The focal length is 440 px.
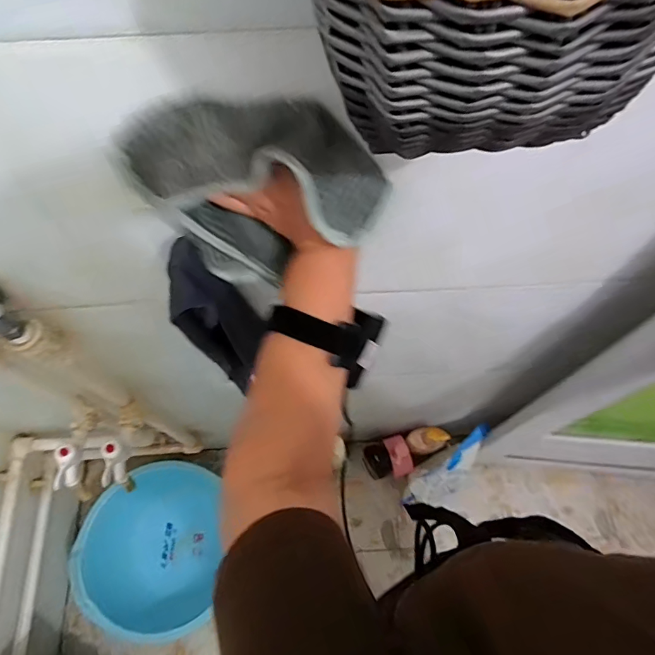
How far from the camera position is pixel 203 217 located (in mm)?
362

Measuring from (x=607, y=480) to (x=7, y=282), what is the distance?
1378mm

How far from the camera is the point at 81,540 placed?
1056 mm

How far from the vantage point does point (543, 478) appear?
1229 mm

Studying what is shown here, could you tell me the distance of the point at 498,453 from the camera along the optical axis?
1234mm

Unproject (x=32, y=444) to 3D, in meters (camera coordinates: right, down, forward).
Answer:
(-0.670, 0.269, 1.009)

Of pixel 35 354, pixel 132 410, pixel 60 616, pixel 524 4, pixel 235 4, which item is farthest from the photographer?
pixel 60 616

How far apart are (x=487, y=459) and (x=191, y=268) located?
1.12 m

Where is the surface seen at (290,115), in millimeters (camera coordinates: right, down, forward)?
(-23, -134, 290)

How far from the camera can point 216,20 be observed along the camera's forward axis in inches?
9.90

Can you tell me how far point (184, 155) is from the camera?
31.1cm

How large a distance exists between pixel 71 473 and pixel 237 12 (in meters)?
0.73

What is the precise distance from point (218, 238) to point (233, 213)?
0.082 feet

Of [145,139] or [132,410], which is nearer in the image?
[145,139]

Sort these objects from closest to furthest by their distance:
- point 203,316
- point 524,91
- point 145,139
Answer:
point 524,91 → point 145,139 → point 203,316

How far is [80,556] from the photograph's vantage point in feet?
3.42

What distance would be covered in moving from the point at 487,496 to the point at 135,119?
1.29m

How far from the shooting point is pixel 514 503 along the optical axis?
49.24 inches

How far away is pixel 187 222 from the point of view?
1.178 ft

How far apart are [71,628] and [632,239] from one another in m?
1.50

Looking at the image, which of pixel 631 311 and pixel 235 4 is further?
pixel 631 311

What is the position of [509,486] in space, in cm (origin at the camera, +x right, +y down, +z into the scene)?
(52.6, 46.1, 125.7)

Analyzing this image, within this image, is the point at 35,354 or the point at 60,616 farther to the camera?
the point at 60,616
